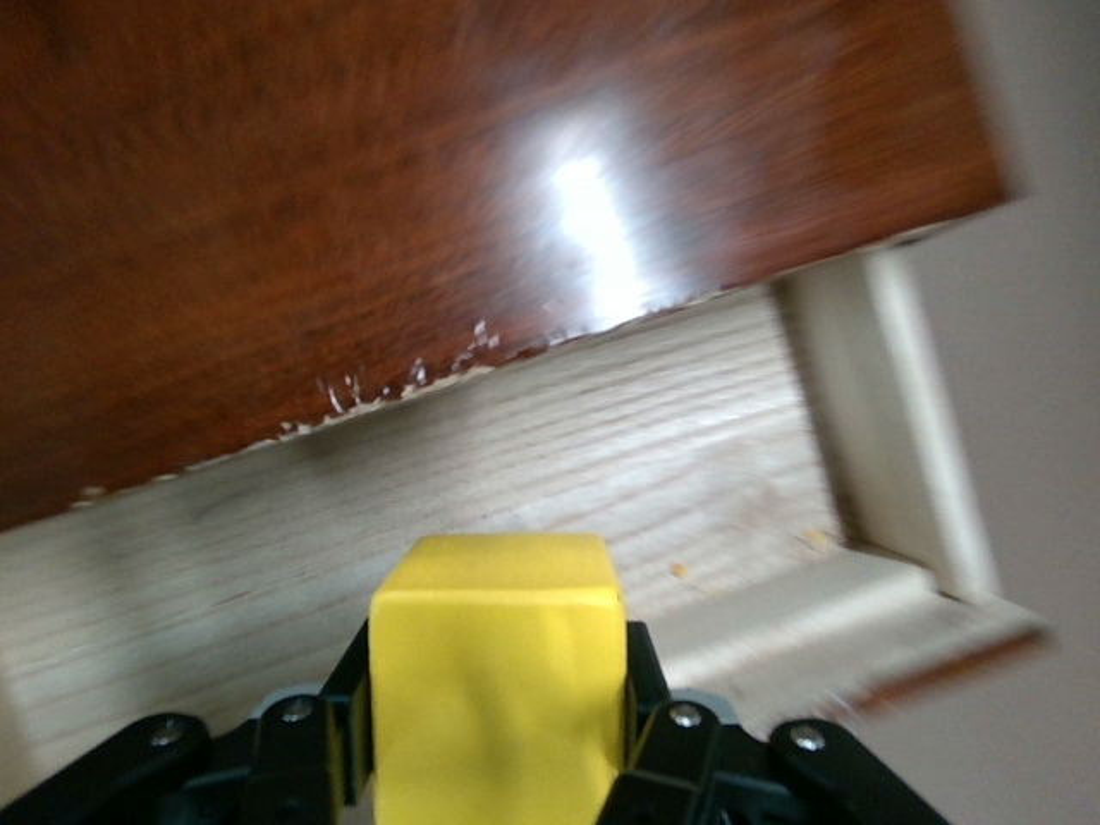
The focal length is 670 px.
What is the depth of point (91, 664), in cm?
22.3
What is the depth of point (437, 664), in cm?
13.0
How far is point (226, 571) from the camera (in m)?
0.228
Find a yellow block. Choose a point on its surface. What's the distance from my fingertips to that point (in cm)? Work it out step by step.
Where the fingertips would meet: at (510, 657), depth: about 16.4 cm
Yellow block: at (499, 631), depth: about 13.0 cm
Ahead = object depth - fingertip depth = 13.0 - 16.4 = -3.4 cm
Right of the fingertips: about 0.0 cm
Down from the fingertips: about -1.7 cm
Total distance = sqrt(ahead^2 + right^2 + down^2) = sqrt((-3.4)^2 + 0.0^2 + (-1.7)^2) = 3.8 cm
